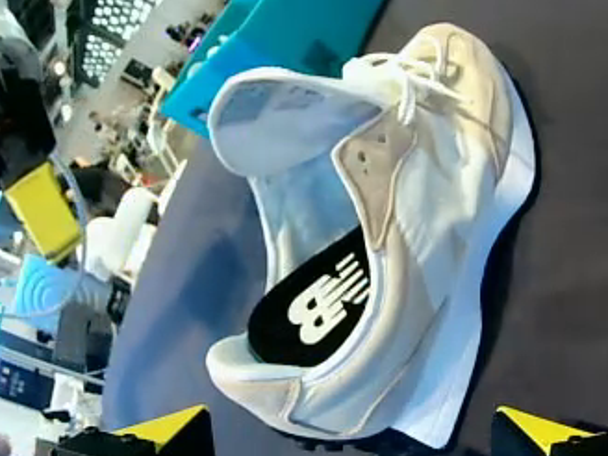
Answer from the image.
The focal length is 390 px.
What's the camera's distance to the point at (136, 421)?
55.4 cm

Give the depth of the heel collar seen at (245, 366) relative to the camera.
15.2 cm

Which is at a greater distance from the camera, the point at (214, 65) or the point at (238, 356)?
the point at (214, 65)

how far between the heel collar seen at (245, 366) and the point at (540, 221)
17.1 cm

